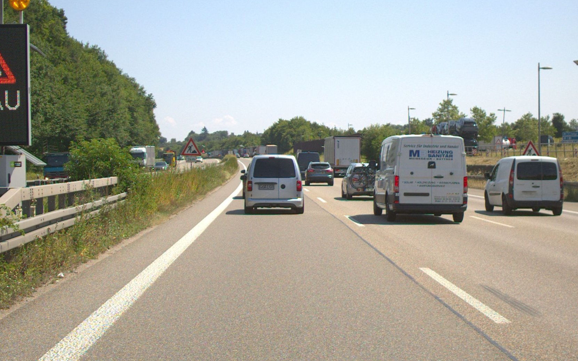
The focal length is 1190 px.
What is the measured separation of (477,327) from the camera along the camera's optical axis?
1152 cm

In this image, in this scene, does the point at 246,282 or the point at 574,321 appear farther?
the point at 246,282

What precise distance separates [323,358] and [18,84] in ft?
39.6

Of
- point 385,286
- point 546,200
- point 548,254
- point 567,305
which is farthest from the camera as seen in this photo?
point 546,200

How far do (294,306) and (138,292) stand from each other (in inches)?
89.6

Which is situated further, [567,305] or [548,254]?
[548,254]

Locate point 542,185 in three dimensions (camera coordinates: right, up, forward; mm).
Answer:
(7365, -138, 34523)

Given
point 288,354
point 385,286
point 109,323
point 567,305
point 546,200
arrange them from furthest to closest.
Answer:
1. point 546,200
2. point 385,286
3. point 567,305
4. point 109,323
5. point 288,354

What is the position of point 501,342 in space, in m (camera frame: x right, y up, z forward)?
(1.89, -1.43, 10.59)

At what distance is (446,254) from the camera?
68.5ft

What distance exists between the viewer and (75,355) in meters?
9.66

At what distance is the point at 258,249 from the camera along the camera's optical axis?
21430 mm

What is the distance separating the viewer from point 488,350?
10.0 m

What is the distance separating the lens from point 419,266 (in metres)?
18.7

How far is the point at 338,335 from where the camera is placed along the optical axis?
35.5ft

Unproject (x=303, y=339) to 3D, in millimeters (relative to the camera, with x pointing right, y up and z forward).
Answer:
(128, -1413, 10627)

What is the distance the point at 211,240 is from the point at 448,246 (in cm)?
489

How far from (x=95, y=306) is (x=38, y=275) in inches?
71.0

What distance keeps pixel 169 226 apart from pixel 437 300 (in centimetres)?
1583

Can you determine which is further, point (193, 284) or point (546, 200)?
point (546, 200)

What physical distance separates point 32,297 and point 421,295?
458 centimetres

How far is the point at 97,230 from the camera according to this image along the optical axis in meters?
19.4

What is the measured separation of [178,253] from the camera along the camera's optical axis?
2023cm
